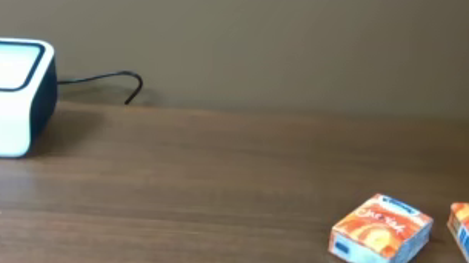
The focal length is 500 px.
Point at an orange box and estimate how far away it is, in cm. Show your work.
Position in the image: (379, 236)
Opposite edges: (346, 216), (413, 253)
Size in pixels = sqrt((413 - 346)^2 + (253 - 216)^2) = 77 px
Real size: about 5.8 cm
Distance from the camera = focal length * real size / size in pixels = 500 * 5.8 / 77 = 37.7 cm
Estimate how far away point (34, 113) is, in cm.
50.1
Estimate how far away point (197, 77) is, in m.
0.630
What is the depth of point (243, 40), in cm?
60.9
